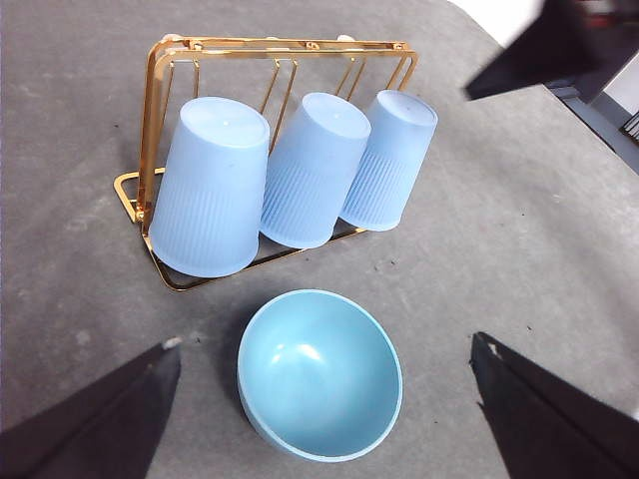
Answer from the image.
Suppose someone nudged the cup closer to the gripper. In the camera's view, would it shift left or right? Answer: right
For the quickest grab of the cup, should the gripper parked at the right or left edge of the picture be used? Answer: left
